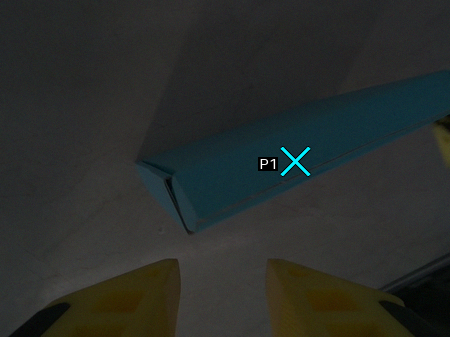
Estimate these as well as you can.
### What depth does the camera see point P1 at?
0.128 meters

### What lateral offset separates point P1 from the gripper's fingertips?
Right by 0.034 meters

